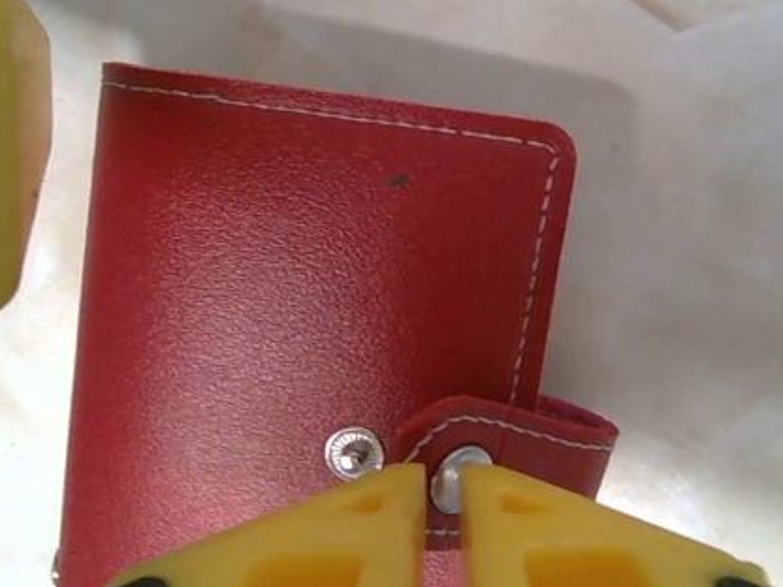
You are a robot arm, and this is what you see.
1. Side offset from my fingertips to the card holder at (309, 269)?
left 18 millimetres
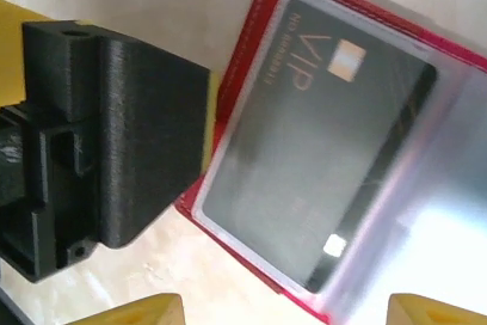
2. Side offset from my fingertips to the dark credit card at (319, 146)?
right 12 millimetres
